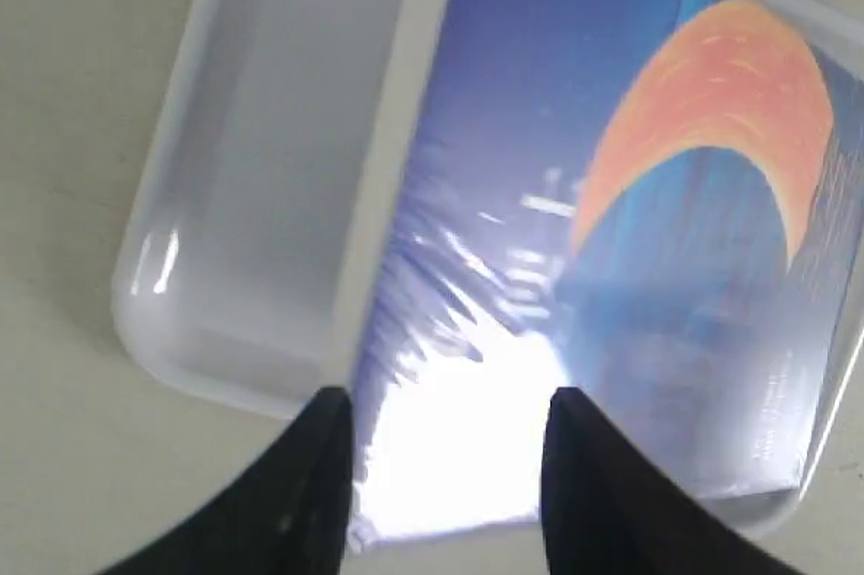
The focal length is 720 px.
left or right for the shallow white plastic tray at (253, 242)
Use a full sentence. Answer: To center on the shallow white plastic tray at (253, 242), the arm must translate left.
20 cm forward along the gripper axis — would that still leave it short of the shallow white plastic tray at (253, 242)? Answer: No.
